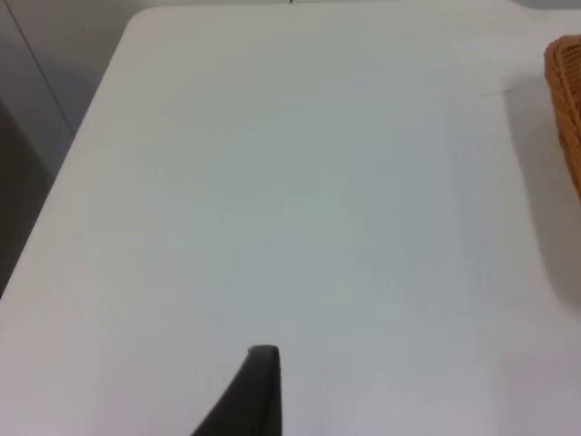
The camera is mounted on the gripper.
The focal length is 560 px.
In terms of depth, which comes first from the camera: pixel <522, 92> or pixel <360, 395>?
Answer:
pixel <360, 395>
